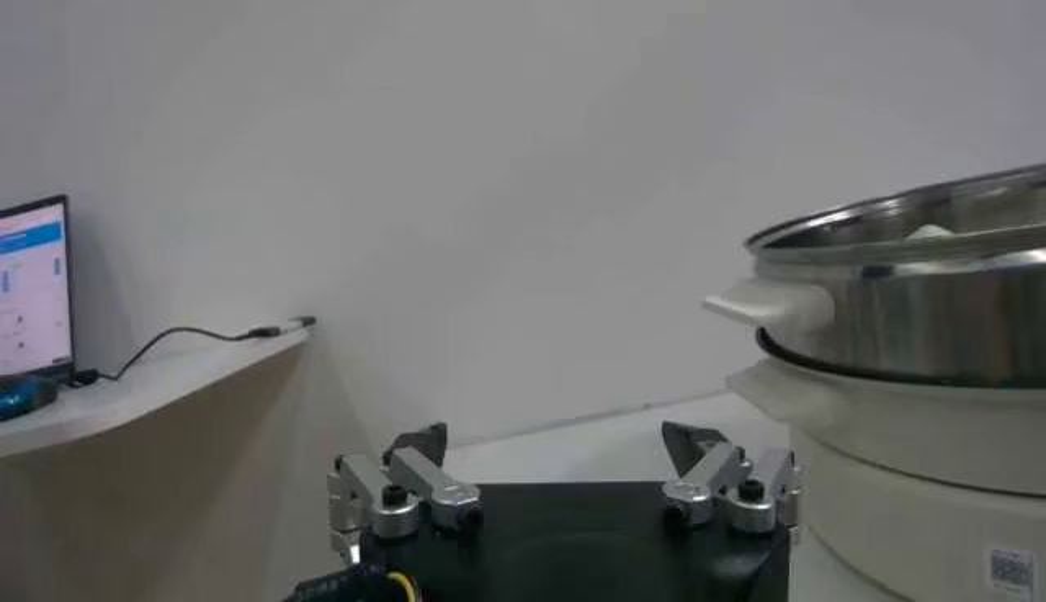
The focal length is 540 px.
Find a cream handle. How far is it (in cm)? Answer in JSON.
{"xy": [764, 303], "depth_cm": 30.9}
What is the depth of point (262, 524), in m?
0.774
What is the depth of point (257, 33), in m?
0.659
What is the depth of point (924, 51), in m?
0.611
